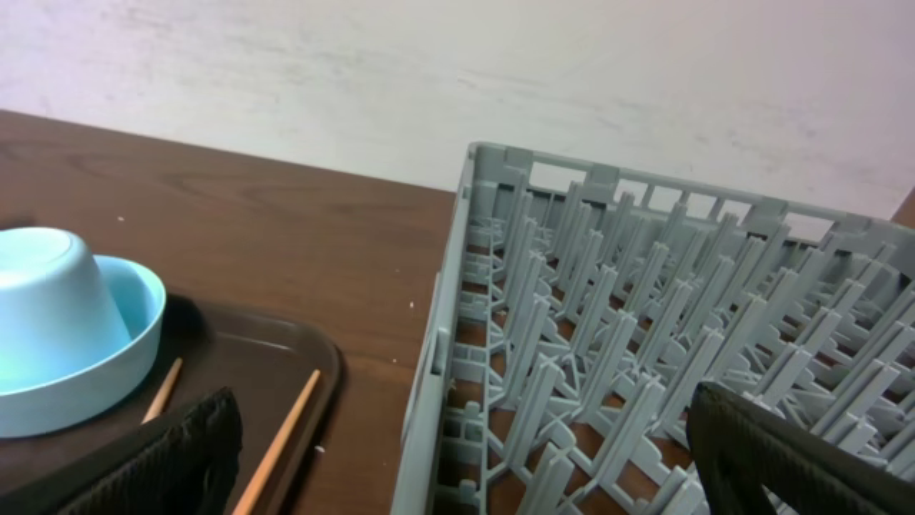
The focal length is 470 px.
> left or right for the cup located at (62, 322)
Left.
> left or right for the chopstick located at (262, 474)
Left.
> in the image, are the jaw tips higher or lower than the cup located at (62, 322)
Lower.
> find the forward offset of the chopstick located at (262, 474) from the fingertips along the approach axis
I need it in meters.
0.100 m.
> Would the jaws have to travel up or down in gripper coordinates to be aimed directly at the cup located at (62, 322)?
Down.
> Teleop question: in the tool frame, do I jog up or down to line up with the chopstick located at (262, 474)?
Down.
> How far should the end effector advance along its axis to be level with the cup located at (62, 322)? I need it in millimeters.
125 mm.
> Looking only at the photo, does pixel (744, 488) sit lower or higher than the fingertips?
Lower.
